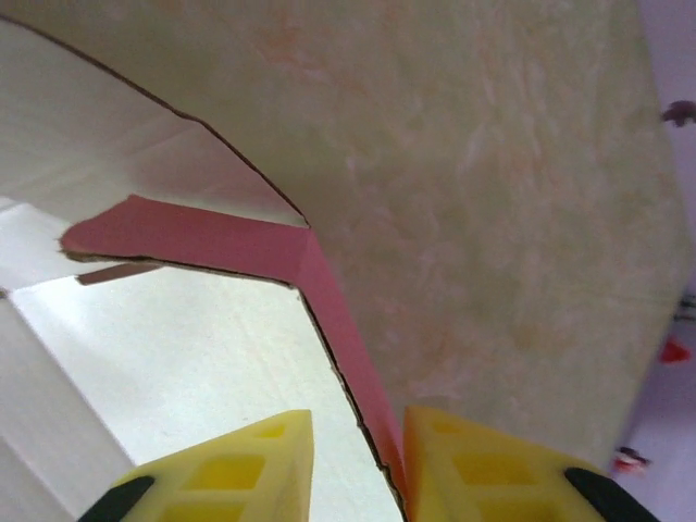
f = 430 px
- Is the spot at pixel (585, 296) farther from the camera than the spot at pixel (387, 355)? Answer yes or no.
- Yes
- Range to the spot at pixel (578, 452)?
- 0.422 m, roughly.
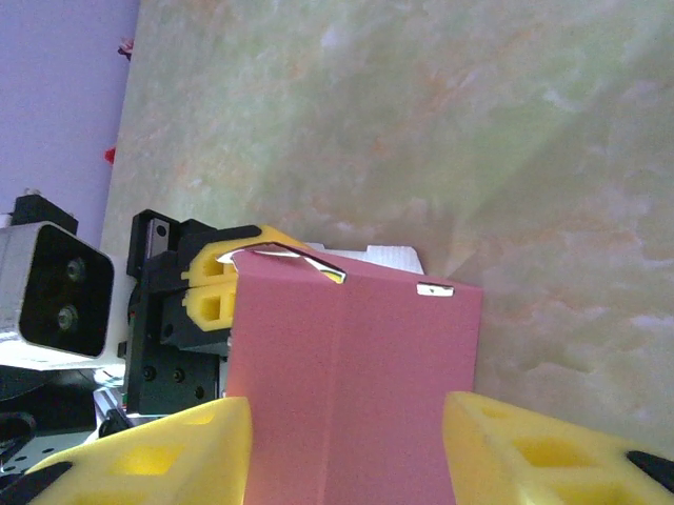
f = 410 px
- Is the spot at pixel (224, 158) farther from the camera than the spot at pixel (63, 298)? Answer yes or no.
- Yes
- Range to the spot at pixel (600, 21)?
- 0.183 m, roughly.
